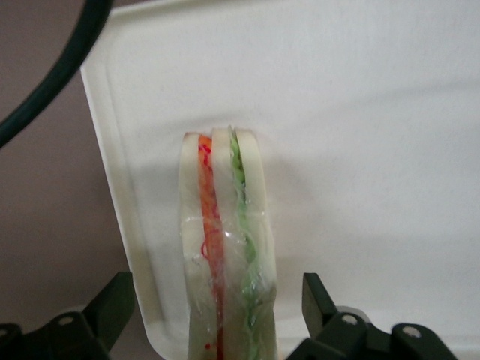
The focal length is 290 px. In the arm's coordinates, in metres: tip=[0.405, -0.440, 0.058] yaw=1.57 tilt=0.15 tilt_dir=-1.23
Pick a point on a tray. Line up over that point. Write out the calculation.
Tray: at (375, 112)
Going straight down, the gripper lands at: (220, 277)
Gap right in the image ≈ 0.091 m
Gap up in the image ≈ 0.089 m
Image right, in the arm's axes = (cos(yaw), sin(yaw)) = (cos(1.57), sin(1.57)) = (0.001, 1.000)
Image up, in the arm's axes = (-sin(yaw), cos(yaw)) = (-1.000, 0.001)
Move = gap right × image right + gap up × image up = 0.091 × (0.001, 1.000) + 0.089 × (-1.000, 0.001) = (-0.089, 0.091) m
Target = tip + move = (0.405, -0.440) + (-0.089, 0.091) = (0.316, -0.349) m
Length of the move = √((-0.089)² + 0.091²) = 0.127 m
Lined up before moving (within 0.02 m)? 0.127 ≥ 0.02, so no
